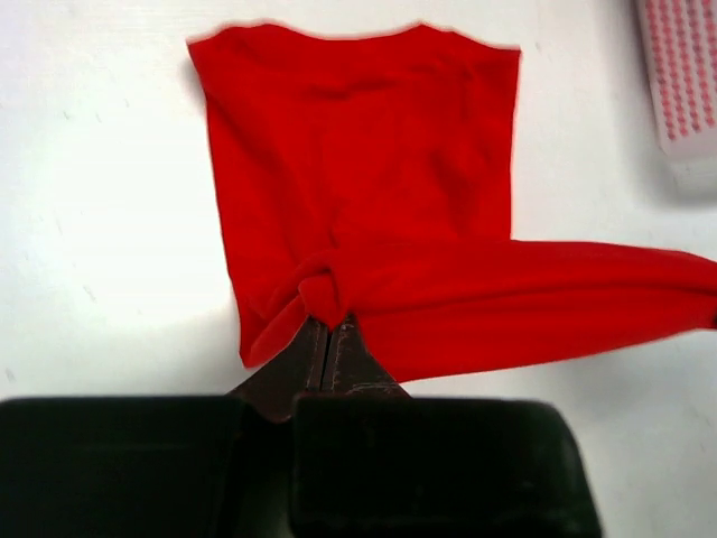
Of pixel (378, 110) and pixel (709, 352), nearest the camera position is pixel (378, 110).
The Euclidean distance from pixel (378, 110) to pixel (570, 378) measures 28.5 centimeters.
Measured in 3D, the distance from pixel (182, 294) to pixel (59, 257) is 7.6 centimeters.
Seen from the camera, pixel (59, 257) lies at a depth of 27.3 centimeters.
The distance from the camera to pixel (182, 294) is 29.4 centimeters.
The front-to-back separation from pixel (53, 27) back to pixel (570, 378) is 11.2 centimeters.
